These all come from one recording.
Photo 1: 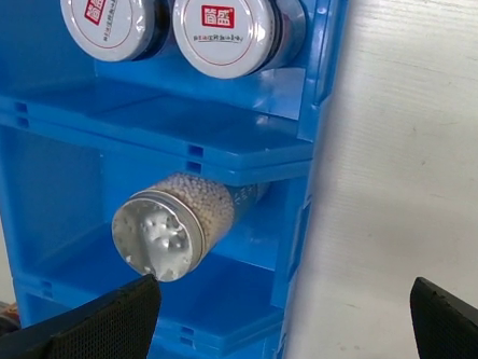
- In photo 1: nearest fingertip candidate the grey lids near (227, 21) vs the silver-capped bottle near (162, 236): silver-capped bottle
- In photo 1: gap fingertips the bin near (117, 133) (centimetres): 19.7
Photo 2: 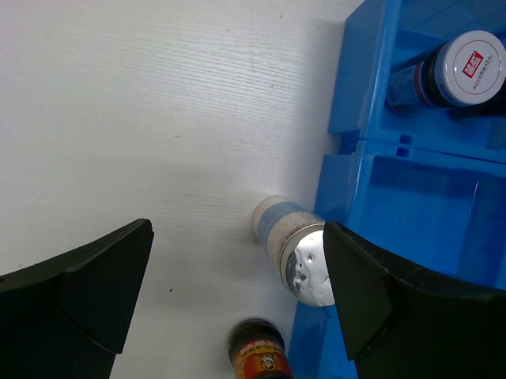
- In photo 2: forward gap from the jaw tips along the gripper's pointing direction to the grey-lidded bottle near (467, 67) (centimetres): 16.8
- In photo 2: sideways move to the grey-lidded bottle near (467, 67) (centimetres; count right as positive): +19.1
